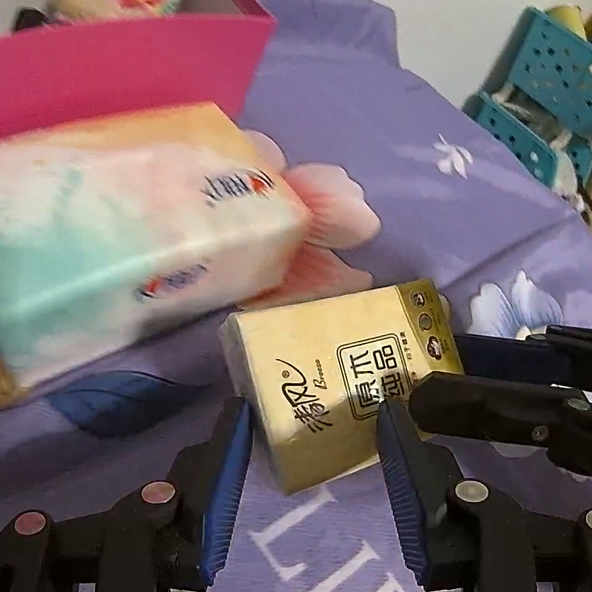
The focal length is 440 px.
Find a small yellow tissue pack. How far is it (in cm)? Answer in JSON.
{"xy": [335, 379], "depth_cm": 12.4}
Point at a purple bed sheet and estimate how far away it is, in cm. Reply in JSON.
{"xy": [457, 223], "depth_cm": 30.4}
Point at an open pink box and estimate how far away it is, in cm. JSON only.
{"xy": [28, 94], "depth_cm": 13.6}
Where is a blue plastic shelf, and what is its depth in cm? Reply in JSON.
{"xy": [551, 94], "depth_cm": 68.6}
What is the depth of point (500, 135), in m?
0.79
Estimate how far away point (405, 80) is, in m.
0.45
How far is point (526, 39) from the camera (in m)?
0.67
